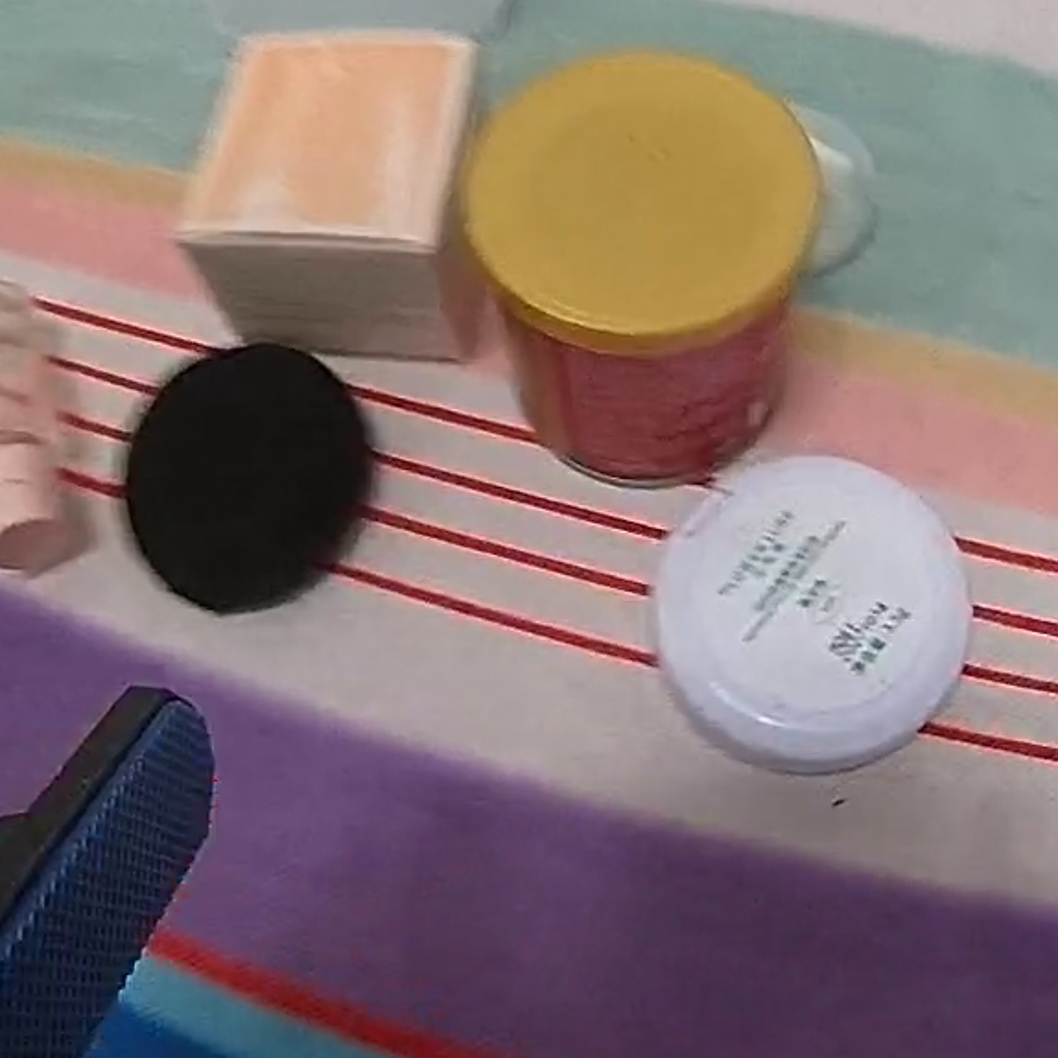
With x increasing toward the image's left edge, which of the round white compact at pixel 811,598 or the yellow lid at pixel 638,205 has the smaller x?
The round white compact.
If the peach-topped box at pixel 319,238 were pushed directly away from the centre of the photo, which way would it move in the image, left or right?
Left.
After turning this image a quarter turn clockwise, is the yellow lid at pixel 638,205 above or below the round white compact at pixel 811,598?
Above.
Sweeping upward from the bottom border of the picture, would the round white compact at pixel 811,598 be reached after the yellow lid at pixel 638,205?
No.
